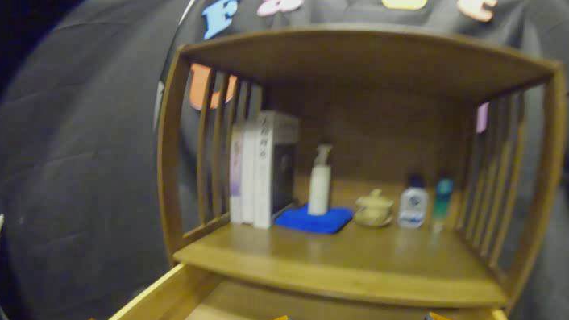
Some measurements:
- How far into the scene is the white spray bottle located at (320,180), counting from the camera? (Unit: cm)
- 59.6 centimeters
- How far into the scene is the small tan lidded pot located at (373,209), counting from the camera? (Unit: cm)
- 53.6 centimeters
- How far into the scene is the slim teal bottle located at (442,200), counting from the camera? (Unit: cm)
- 49.7 centimeters
